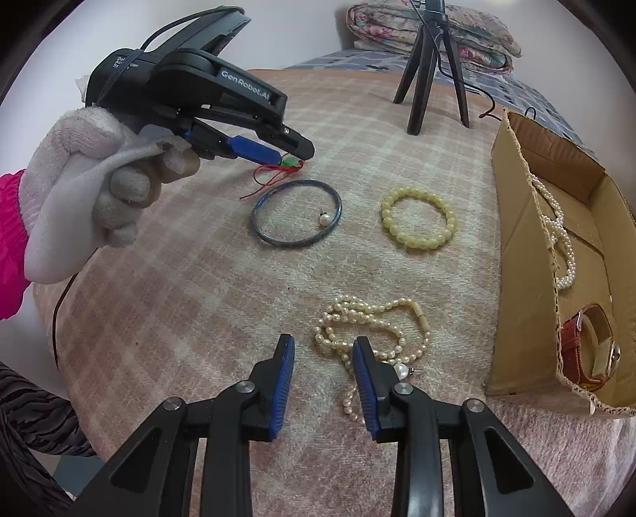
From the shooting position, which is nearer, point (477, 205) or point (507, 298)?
point (507, 298)

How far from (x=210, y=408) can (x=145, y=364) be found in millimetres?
110

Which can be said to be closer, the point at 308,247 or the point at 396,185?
the point at 308,247

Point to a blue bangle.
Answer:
(295, 212)

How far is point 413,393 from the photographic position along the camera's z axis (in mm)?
74

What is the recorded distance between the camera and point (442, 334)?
0.125 metres

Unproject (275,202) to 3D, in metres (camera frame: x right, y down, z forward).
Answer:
(-0.036, -0.061, 0.191)

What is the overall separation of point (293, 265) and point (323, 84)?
1.327ft

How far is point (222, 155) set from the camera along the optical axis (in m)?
0.186

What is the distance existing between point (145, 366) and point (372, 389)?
0.514ft

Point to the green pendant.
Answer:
(291,161)

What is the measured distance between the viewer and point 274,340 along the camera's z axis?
136 mm

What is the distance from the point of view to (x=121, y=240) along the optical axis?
0.113 metres

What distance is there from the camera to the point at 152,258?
183 millimetres

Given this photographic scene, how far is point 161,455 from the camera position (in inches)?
1.66

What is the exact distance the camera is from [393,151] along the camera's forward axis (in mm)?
213

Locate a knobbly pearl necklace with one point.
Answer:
(370, 322)

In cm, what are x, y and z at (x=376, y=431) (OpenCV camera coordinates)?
(1.8, 4.9, 6.5)

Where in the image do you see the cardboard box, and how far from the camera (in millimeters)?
[520, 255], 106 millimeters

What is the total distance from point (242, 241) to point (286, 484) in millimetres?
164

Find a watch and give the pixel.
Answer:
(588, 349)

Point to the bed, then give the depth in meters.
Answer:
[198,278], 0.164 meters
